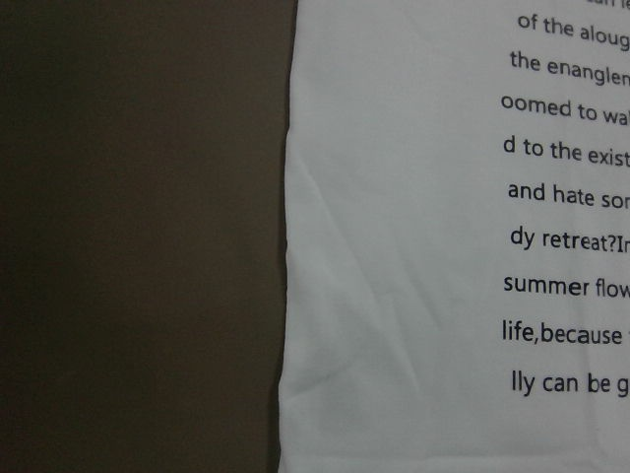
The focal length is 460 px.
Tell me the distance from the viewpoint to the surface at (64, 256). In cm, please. ~18.0 centimeters
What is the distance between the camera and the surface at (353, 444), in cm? ~19.2 centimeters
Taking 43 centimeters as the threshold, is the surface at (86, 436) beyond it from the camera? nope
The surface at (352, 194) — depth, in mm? ~205 millimeters
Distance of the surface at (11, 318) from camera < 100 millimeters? nope
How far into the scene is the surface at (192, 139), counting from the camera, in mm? ~194 millimeters
